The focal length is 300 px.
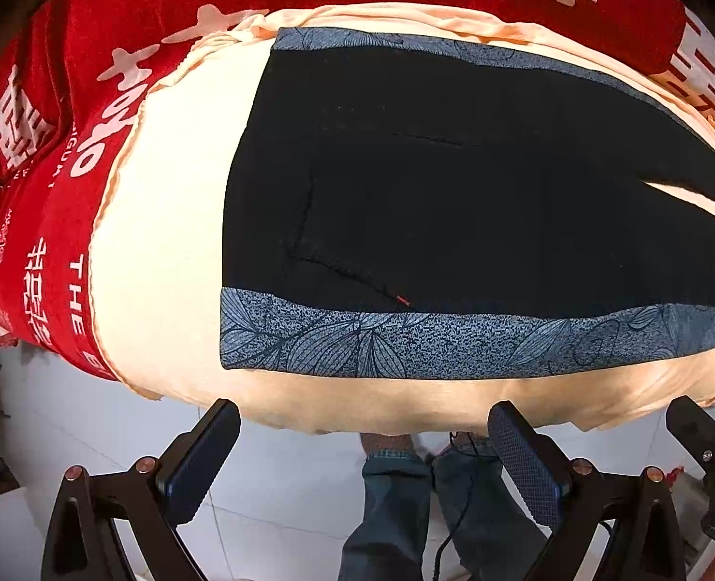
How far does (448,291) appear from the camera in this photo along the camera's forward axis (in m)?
0.179

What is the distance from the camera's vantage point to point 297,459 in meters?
0.663

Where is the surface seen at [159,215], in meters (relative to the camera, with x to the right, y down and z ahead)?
(-0.180, -0.072, 0.225)

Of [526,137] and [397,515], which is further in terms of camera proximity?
[397,515]

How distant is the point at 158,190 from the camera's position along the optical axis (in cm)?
22.9

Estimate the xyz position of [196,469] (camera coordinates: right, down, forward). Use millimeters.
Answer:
(-49, 53, 69)

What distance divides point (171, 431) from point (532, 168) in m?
1.040

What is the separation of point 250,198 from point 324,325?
106 millimetres

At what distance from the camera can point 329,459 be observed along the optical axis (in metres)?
0.650

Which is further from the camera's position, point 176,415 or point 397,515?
point 176,415

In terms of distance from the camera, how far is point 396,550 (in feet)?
0.932

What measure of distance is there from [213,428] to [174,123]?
317mm

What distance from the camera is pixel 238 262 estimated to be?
19.6 cm

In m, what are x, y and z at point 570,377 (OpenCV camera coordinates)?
(0.163, 0.063, 0.180)

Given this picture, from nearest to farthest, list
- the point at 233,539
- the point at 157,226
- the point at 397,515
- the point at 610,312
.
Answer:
the point at 610,312
the point at 157,226
the point at 397,515
the point at 233,539

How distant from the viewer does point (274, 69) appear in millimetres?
212

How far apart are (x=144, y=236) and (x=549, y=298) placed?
333 millimetres

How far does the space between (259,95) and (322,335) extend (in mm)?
217

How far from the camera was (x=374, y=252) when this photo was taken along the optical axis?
0.614 ft

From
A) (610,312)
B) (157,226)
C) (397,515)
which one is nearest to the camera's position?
(610,312)

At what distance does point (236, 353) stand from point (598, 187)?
12.10 inches

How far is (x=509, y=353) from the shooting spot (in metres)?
0.170
